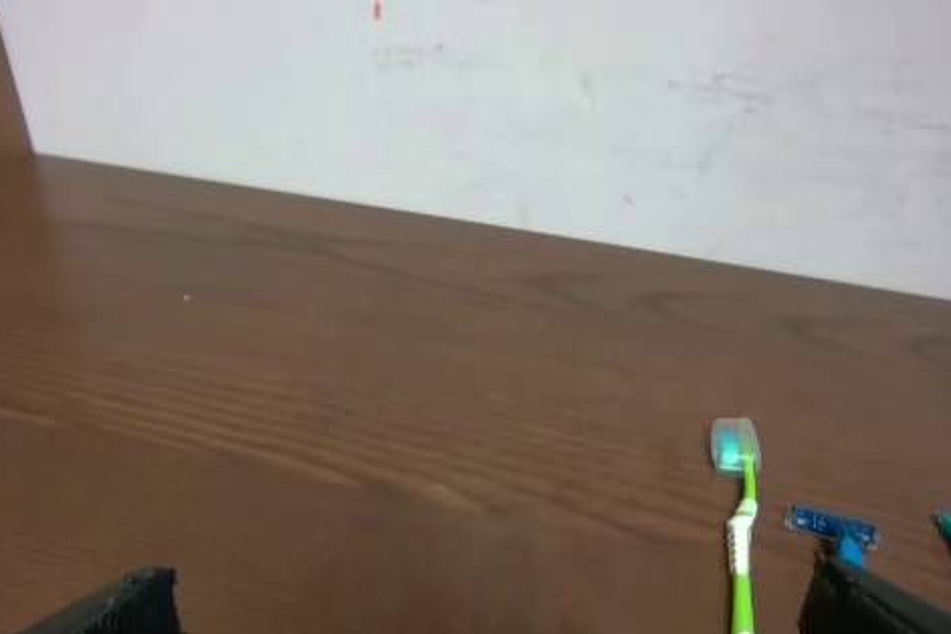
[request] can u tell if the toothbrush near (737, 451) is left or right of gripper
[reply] Right
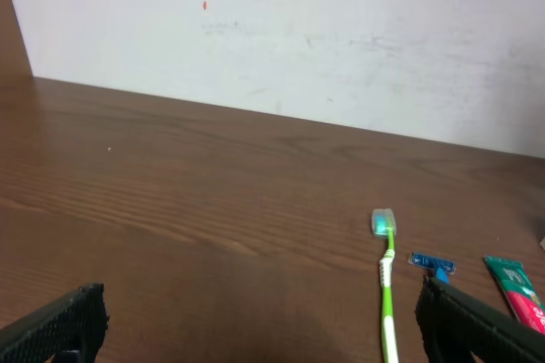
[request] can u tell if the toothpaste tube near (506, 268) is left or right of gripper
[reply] Right
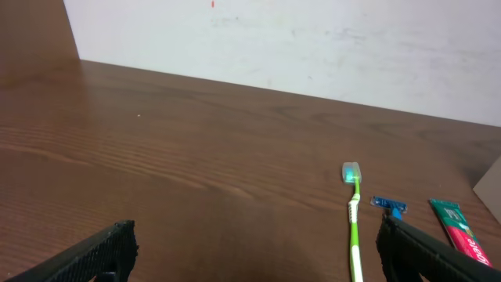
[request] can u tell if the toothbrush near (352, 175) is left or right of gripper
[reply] Right
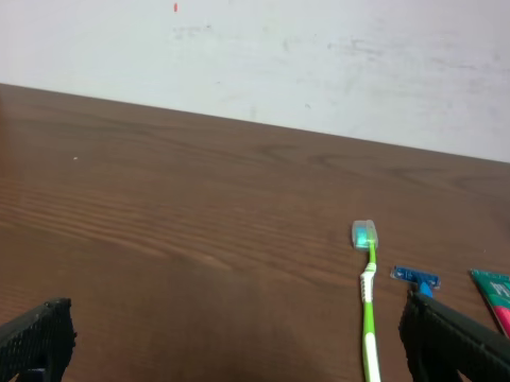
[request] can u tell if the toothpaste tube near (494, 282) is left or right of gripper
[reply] Right
